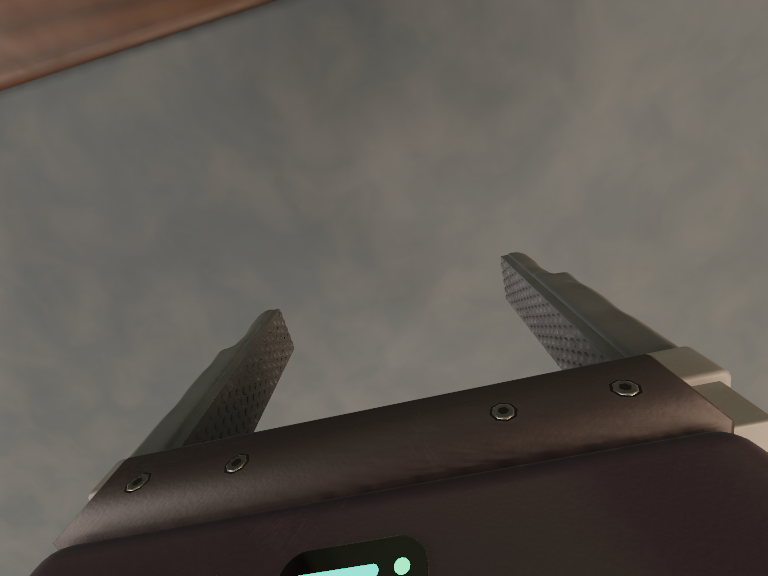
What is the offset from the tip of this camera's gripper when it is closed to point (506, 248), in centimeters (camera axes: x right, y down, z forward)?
(7.8, -3.5, 6.4)

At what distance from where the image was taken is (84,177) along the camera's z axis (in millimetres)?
238

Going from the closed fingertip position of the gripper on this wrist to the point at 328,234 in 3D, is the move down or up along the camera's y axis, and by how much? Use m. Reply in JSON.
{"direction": "up", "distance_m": 0.044}

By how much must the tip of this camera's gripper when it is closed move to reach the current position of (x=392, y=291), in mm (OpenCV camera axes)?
(2, -6, 76)

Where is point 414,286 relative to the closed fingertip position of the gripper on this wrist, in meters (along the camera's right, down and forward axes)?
(0.017, -0.009, 0.074)

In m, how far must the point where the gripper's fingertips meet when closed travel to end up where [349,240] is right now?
0.080

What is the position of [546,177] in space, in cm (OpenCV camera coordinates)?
(10.2, -7.0, 23.3)

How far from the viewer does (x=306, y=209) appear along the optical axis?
0.243 metres

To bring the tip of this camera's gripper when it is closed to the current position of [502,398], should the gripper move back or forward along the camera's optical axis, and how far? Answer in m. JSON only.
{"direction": "back", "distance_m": 0.117}

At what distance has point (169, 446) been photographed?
99 mm

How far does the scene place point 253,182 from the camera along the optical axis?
0.778ft

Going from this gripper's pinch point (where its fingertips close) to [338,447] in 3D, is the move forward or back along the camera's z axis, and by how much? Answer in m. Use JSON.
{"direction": "back", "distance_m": 0.118}

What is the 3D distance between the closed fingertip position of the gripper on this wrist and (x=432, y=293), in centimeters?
8.1

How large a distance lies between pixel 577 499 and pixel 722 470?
0.018m

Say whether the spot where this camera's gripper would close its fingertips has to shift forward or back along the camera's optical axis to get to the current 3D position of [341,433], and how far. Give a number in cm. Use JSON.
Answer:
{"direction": "back", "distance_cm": 11.5}

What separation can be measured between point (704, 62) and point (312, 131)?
229mm

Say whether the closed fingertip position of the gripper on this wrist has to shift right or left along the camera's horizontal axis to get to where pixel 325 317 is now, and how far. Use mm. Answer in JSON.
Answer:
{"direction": "left", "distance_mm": 47}

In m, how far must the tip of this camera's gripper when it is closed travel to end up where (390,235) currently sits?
0.076

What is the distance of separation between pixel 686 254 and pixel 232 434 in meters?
0.291

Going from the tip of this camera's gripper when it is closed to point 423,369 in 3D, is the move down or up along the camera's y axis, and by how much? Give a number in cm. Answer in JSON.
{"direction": "down", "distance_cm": 5.4}
